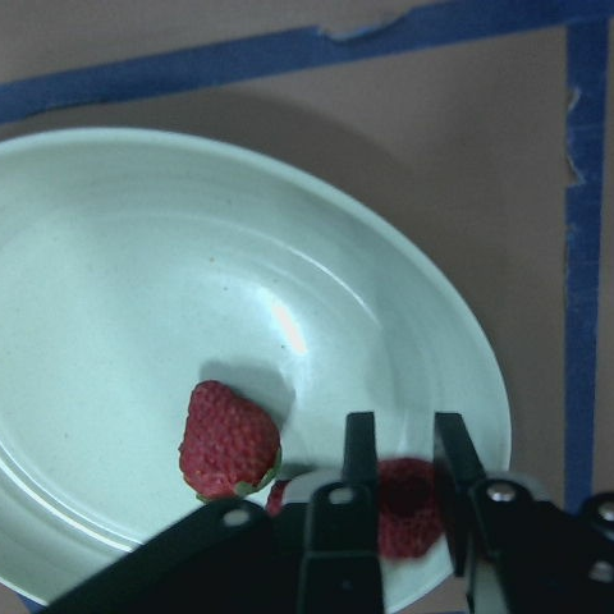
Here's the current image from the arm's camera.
Point to a plate, then give the depth in cm.
Answer: (97, 280), 17.7 cm
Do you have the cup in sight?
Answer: nope
